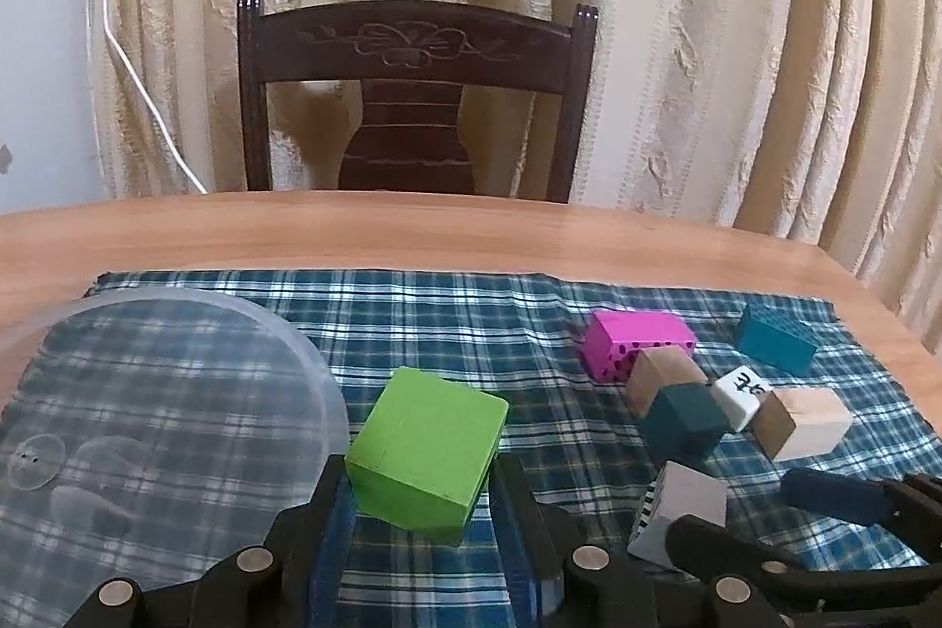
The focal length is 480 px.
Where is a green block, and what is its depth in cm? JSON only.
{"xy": [422, 454], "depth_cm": 10.6}
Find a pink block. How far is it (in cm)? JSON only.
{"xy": [617, 337], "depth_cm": 23.9}
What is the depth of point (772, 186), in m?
0.646
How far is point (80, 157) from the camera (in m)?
0.623
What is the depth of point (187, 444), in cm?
19.6
